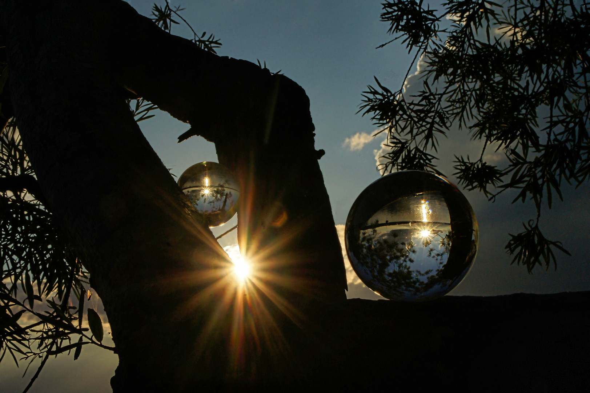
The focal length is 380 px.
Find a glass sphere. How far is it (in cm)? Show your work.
Position in the image: (411, 235)
Edge pixels: (345, 237), (477, 235)
Size in pixels = sqrt((477 - 345)^2 + (237 - 235)^2) = 132 px
Real size: about 8.0 cm
Distance from the camera = focal length * real size / size in pixels = 380 * 8.0 / 132 = 23.0 cm
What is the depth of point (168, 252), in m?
0.211
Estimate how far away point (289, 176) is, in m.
0.290
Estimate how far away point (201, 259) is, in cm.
21.5
